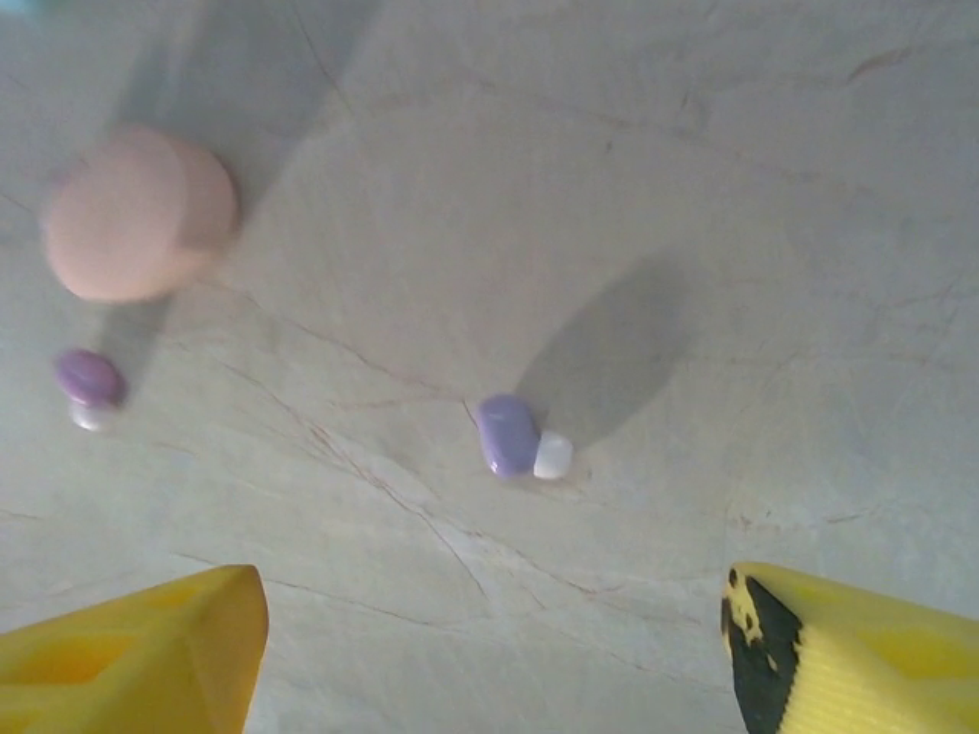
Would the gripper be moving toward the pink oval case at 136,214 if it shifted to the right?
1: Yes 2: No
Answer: 2
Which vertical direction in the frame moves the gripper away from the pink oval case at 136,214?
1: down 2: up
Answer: 1
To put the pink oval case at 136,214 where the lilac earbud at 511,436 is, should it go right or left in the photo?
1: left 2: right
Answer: 2
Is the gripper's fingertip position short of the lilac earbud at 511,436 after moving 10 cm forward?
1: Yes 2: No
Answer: 2
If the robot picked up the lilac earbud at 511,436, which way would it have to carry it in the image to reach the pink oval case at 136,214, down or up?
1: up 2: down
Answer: 1
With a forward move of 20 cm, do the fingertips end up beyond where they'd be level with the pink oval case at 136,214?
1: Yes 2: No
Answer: 1
